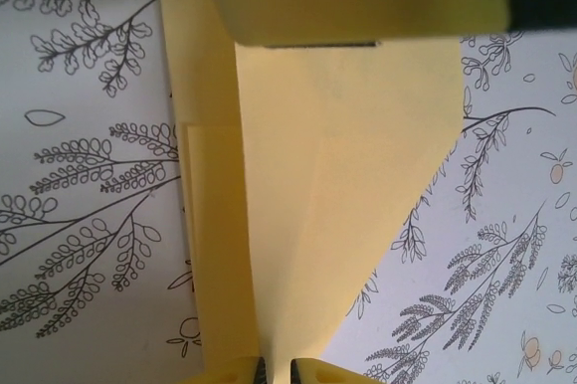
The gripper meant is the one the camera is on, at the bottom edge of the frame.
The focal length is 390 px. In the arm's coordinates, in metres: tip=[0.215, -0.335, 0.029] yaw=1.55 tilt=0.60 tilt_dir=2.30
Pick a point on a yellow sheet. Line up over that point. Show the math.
Yellow sheet: at (348, 130)
Spot straight below the gripper: (258, 358)
Gap right in the image ≈ 0.028 m
Gap up in the image ≈ 0.063 m
Image right, in the arm's axes = (cos(yaw), sin(yaw)) = (cos(1.55), sin(1.55)) = (0.021, 1.000)
Image up, in the arm's axes = (-sin(yaw), cos(yaw)) = (-1.000, 0.021)
Move = gap right · image right + gap up · image up = 0.028 · (0.021, 1.000) + 0.063 · (-1.000, 0.021) = (-0.062, 0.029) m
Goal = tip + move = (0.215, -0.335) + (-0.062, 0.029) = (0.153, -0.306) m
Distance to move = √((-0.062)² + 0.029²) = 0.068 m
Already lined up (within 0.02 m)? 0.068 ≥ 0.02, so no
